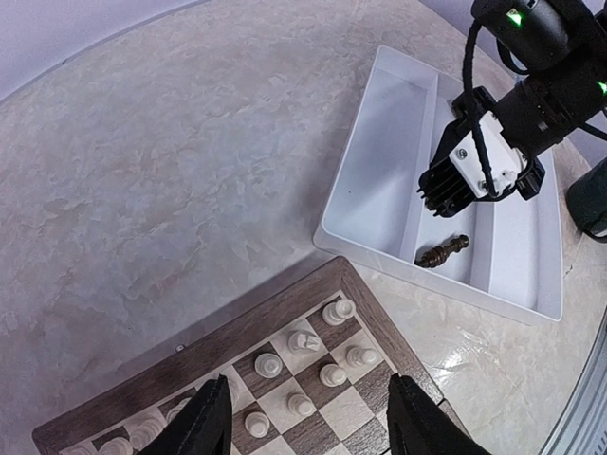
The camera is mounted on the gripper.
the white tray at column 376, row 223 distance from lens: 30 cm.
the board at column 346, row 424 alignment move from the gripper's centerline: Right by 3 cm; down by 13 cm.
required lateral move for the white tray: Right.
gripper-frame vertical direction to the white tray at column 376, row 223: Down.
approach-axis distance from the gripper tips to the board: 6 cm.
